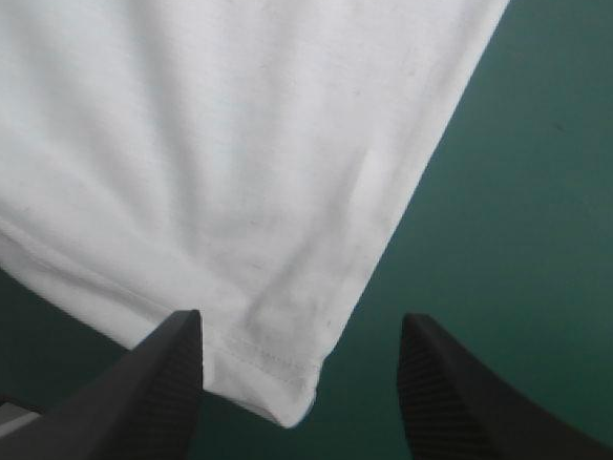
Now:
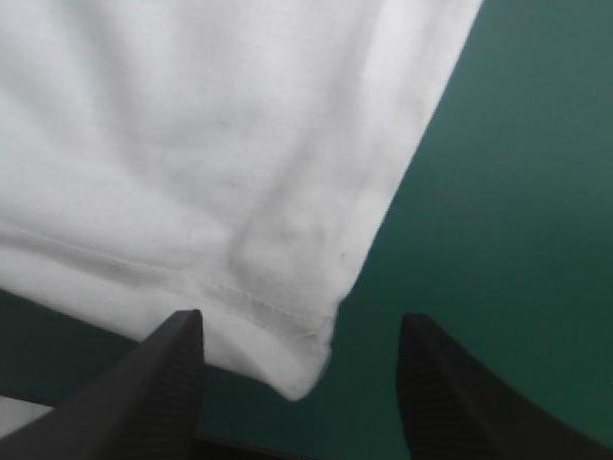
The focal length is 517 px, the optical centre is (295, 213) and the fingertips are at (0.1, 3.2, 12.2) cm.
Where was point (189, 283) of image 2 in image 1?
[216, 336]
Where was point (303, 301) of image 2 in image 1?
[298, 354]
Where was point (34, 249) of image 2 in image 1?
[116, 299]
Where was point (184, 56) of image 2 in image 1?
[234, 178]
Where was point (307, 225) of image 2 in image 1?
[305, 299]
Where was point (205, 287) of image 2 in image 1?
[227, 340]
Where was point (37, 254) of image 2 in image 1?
[117, 303]
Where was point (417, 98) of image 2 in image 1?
[385, 216]
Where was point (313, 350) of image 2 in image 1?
[302, 390]
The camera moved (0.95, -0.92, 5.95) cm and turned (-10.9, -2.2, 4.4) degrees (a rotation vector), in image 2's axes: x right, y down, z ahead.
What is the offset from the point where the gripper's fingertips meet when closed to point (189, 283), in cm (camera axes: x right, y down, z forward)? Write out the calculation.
Same point in image 1: (216, 336)
Lens distortion: small
With the camera's turn undone = (216, 336) rotated by (10.9, 2.2, -4.4) degrees = (244, 240)
Shift in x = 244 - 189 = 55 px
Pixels from centre = 244 - 295 = -51 px
Depth = (focal length * move right - pixels from centre * move ahead) / shift = (517 * 0.95 - (-51) * 5.95) / 55 = (491.15 - (-303.45)) / 55 = 794.6 / 55 = 14.4 cm
Right of the camera = (x - centre x) * depth / focal length = (189 - 295) * 14.4 / 517 = -3.0 cm
Down from the camera = (y - centre y) * depth / focal length = (283 - 213) * 14.4 / 517 = 1.9 cm
Offset = (right, down, depth) - fingertips = (-3.0, 1.9, 14.4) - (0.1, 3.2, 12.2) = (-3.1, -1.3, 2.2) cm
Between the fingers? no
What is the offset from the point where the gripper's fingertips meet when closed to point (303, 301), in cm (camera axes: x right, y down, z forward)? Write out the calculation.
Same point in image 1: (298, 354)
Lens distortion: small
With the camera's turn undone = (298, 354) rotated by (10.9, 2.2, -4.4) degrees = (324, 251)
Shift in y = 251 - 301 = -50 px
Pixels from centre = 251 - 213 = 38 px
Depth = (focal length * move down - pixels from centre * move ahead) / shift = (517 * (-0.92) - 38 * 5.95) / (-50) = (-475.64 - 226.1) / (-50) = -701.74 / (-50) = 14.0 cm
Right of the camera = (x - centre x) * depth / focal length = (303 - 295) * 14.0 / 517 = 0.2 cm
Down from the camera = (y - centre y) * depth / focal length = (301 - 213) * 14.0 / 517 = 2.4 cm
Offset = (right, down, depth) - fingertips = (0.2, 2.4, 14.0) - (0.1, 3.2, 12.2) = (0.1, -0.8, 1.8) cm
Between the fingers? no
